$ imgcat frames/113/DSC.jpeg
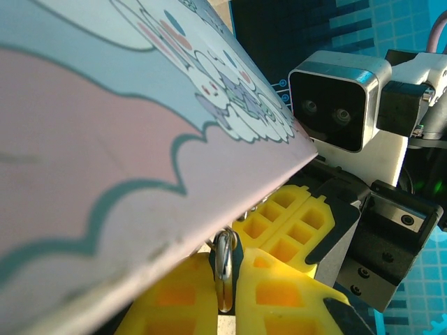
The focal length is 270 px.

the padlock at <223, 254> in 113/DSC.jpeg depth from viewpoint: 78 mm
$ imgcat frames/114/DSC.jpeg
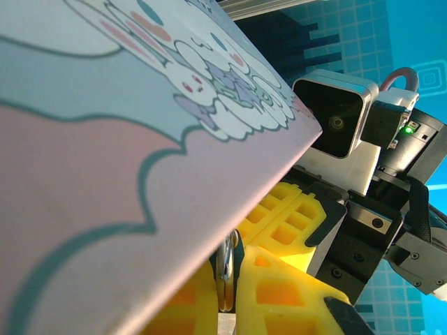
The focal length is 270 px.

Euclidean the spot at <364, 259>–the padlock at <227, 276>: 130 mm
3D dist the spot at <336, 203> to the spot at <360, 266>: 48 mm
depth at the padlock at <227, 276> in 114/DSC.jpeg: 73 mm
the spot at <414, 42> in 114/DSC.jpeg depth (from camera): 609 mm
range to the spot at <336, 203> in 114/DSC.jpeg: 153 mm
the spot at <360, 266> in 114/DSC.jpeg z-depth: 167 mm
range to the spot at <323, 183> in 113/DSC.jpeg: 155 mm
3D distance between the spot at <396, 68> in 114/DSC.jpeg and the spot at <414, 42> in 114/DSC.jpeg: 64 mm
